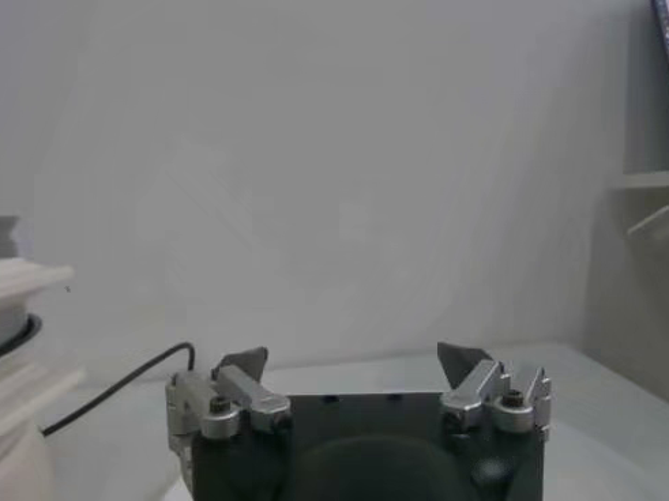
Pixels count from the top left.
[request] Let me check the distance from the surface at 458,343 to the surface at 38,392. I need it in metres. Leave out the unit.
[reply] 0.484
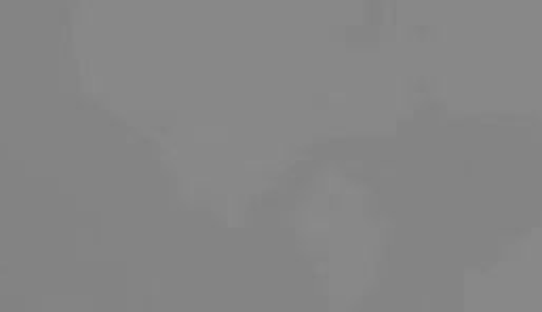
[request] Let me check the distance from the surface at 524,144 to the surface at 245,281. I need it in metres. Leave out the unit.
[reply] 0.240
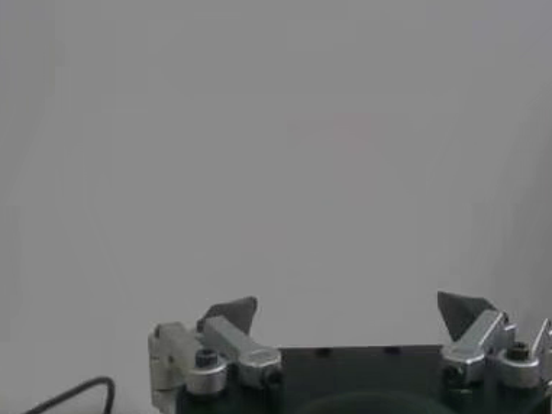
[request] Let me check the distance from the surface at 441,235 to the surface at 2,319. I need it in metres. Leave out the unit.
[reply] 0.481
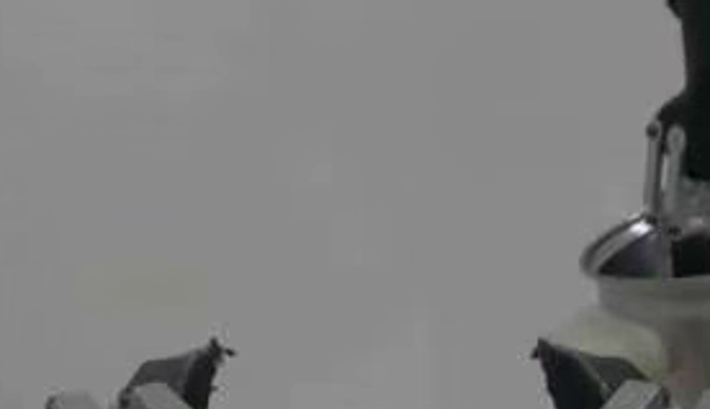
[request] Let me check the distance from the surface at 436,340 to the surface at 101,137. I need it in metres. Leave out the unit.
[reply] 0.316
